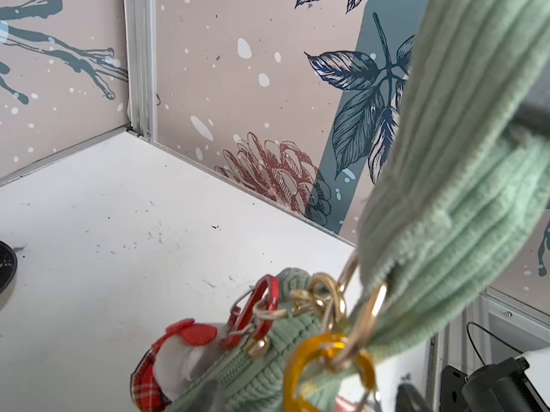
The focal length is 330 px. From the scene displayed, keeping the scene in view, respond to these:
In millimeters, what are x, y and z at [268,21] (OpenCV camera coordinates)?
(-8, -300, 586)

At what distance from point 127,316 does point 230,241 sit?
0.627 feet

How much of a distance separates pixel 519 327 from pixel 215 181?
636 millimetres

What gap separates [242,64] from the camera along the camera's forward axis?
649 millimetres

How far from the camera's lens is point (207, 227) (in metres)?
0.607

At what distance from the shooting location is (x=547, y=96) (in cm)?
4.8

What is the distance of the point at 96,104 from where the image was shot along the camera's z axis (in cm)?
75.5

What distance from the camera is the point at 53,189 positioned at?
603 millimetres

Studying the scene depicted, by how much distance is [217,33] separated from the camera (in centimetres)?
64.3

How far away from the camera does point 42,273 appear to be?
19.01 inches

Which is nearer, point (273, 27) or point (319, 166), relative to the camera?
point (273, 27)

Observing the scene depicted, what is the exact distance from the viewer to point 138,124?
0.825 m

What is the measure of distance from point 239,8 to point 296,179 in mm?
315

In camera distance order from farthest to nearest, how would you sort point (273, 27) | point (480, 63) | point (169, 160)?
point (169, 160)
point (273, 27)
point (480, 63)

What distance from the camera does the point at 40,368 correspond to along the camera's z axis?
39.7 cm

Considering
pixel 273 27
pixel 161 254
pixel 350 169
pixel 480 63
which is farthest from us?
pixel 350 169

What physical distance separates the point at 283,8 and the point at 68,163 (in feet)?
1.520

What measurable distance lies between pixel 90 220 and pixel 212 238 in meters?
0.188

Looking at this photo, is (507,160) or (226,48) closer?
(507,160)

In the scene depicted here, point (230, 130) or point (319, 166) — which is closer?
point (319, 166)

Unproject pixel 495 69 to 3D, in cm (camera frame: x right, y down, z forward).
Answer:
(3.4, -2.0, 4.8)

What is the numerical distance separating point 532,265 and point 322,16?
55.9 centimetres

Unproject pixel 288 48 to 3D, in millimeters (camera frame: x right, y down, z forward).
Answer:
(27, -260, 592)
